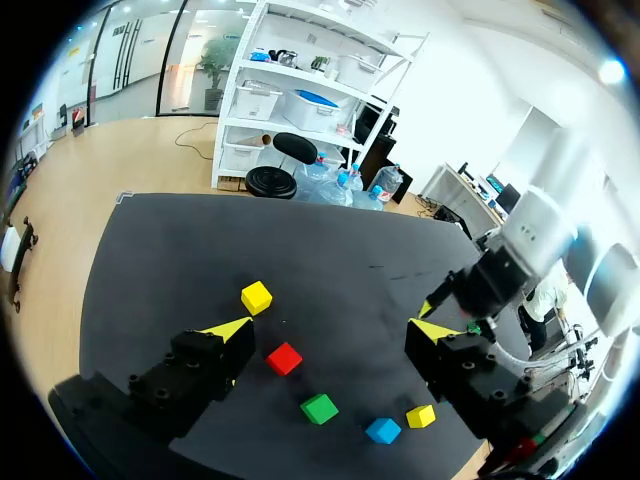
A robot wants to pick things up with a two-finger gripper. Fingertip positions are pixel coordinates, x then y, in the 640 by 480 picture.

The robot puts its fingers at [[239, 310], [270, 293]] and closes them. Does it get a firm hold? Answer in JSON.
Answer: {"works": true}

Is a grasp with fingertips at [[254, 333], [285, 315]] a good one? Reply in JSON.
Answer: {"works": false, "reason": "misses"}

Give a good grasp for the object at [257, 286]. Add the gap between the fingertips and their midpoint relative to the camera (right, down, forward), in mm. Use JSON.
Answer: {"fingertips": [[244, 287], [266, 316]], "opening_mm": 52, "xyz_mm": [-103, 79, 270]}

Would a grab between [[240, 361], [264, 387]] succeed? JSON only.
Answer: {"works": false, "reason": "misses"}

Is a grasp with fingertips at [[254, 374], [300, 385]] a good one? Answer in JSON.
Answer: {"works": false, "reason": "slips"}

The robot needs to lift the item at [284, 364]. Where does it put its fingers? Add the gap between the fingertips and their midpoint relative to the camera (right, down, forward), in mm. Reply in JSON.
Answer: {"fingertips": [[267, 346], [296, 375]], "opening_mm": 52, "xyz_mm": [-60, 147, 230]}

